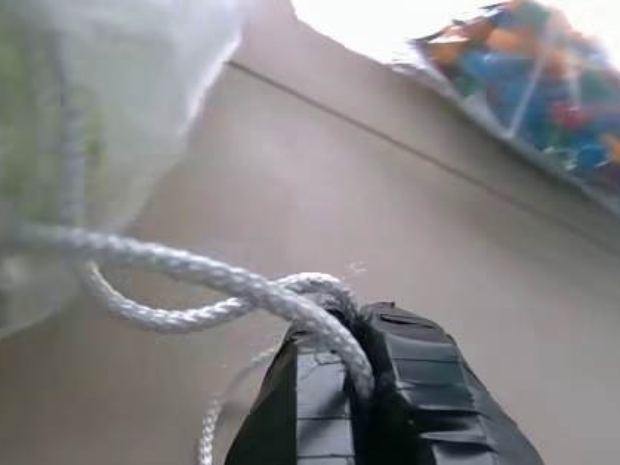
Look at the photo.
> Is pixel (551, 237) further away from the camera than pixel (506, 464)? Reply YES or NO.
YES
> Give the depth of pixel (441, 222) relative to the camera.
approximately 23.5 centimeters
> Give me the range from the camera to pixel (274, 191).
approximately 21.5 centimeters
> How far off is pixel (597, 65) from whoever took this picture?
approximately 25.0 centimeters
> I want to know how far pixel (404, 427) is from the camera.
approximately 6.3 centimeters
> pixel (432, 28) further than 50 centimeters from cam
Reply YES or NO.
NO
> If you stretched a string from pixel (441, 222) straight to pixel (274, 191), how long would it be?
approximately 6.9 centimeters
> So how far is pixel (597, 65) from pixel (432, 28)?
approximately 7.1 centimeters
